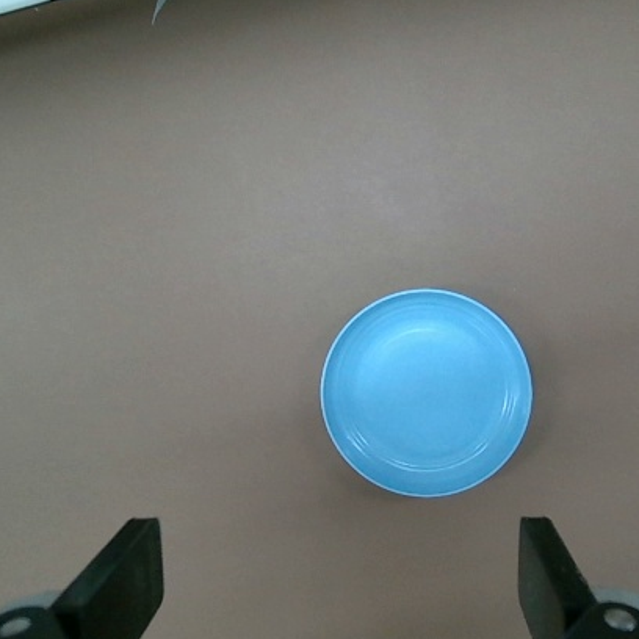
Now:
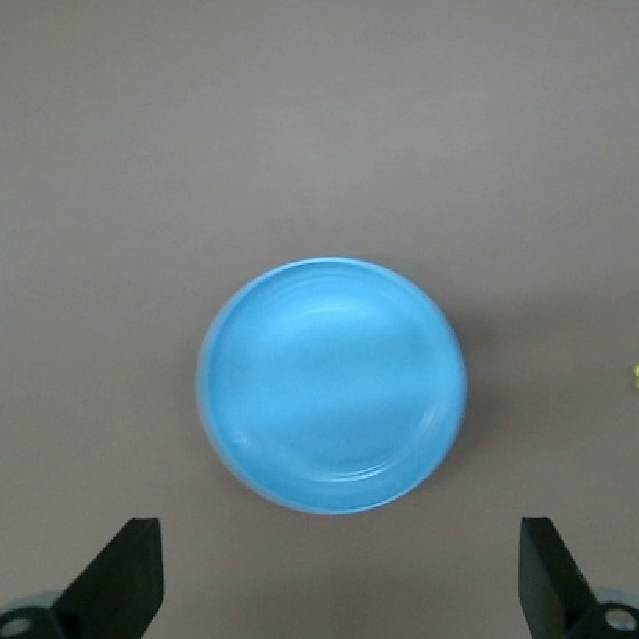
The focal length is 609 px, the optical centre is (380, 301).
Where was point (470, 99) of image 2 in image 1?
[514, 158]
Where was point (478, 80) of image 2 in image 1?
[519, 143]
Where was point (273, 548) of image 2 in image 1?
[384, 532]
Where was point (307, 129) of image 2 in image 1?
[389, 192]
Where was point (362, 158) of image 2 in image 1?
[434, 211]
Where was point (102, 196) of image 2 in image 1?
[233, 257]
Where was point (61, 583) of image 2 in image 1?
[212, 574]
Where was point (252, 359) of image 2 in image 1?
[359, 375]
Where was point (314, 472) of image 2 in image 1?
[414, 464]
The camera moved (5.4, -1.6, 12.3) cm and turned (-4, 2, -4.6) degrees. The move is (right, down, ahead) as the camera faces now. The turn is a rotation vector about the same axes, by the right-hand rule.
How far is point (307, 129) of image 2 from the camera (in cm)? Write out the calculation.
In image 1: (389, 192)
Lens distortion: small
With the camera's turn undone = (389, 192) rotated by (4, -2, 4.6) degrees = (378, 148)
Disparity in x = 378 - 307 = 71 px
Pixels from centre = 378 - 380 = -2 px
Depth = (focal length * move right - pixels from centre * move ahead) / disparity = (609 * 5.4 - (-2) * 12.3) / 71 = (3288.6 - (-24.6)) / 71 = 3313.2 / 71 = 46.7 cm
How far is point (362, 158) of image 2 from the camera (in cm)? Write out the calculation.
In image 1: (434, 211)
Lens distortion: small
With the camera's turn undone = (434, 211) rotated by (4, -2, 4.6) degrees = (422, 171)
Disparity in x = 422 - 362 = 60 px
Pixels from centre = 422 - 380 = 42 px
Depth = (focal length * move right - pixels from centre * move ahead) / disparity = (609 * 5.4 - 42 * 12.3) / 60 = (3288.6 - 516.6) / 60 = 2772 / 60 = 46.2 cm
